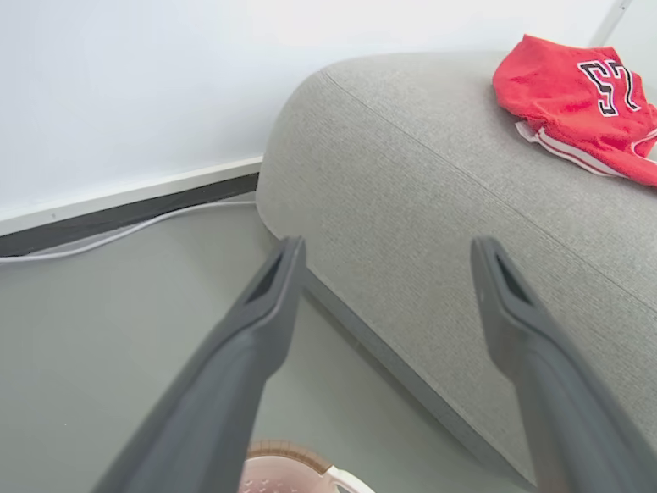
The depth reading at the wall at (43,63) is 0.400 meters.
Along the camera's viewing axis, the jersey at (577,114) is 0.357 meters out.
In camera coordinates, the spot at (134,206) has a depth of 0.583 meters.
